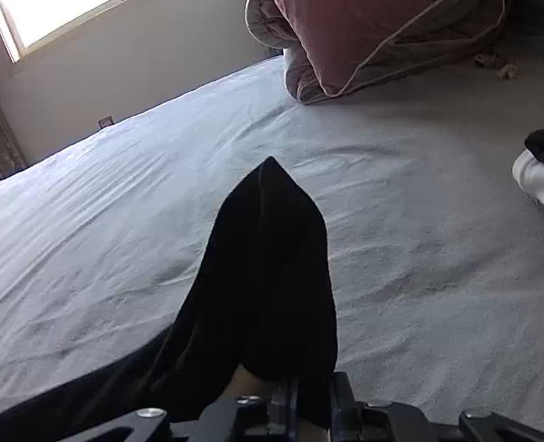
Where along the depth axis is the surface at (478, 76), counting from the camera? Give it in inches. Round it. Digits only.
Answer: 26
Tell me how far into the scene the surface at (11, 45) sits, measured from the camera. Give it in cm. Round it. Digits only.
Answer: 224
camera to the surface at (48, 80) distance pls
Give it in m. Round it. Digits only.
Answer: 2.33
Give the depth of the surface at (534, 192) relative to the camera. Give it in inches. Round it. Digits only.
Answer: 12
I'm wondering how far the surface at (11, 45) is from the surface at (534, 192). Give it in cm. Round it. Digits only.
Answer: 281
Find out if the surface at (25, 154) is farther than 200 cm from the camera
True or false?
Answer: True
